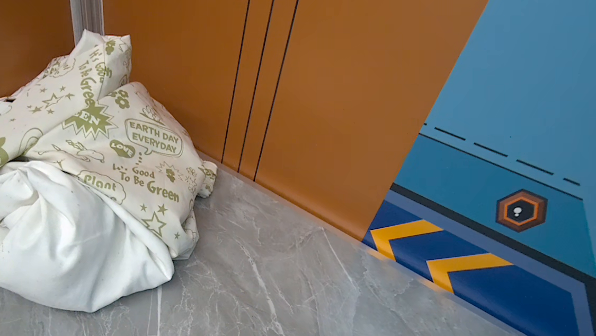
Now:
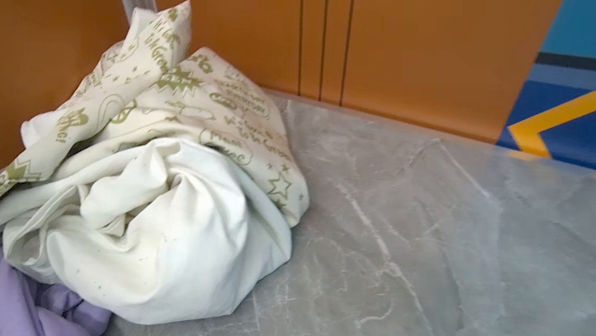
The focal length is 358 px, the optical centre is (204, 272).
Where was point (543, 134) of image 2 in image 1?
[391, 242]
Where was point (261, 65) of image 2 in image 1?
[193, 127]
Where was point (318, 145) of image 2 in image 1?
[232, 210]
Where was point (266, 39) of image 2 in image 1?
[200, 107]
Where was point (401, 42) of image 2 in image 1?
[305, 145]
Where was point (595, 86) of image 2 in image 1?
[424, 216]
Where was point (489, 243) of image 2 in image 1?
[348, 318]
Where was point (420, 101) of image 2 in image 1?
[314, 194]
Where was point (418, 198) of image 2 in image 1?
[303, 272]
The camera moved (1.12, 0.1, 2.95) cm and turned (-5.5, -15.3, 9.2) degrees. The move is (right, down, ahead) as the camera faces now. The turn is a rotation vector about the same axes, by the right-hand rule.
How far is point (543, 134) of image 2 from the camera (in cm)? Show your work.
In image 1: (391, 242)
Lens distortion: small, but non-square pixels can throw off triangulation
Depth by eye ≈ 39.7 cm
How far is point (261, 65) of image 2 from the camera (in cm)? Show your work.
In image 1: (193, 127)
Lens distortion: small, but non-square pixels can throw off triangulation
Depth by eye ≈ 60.5 cm
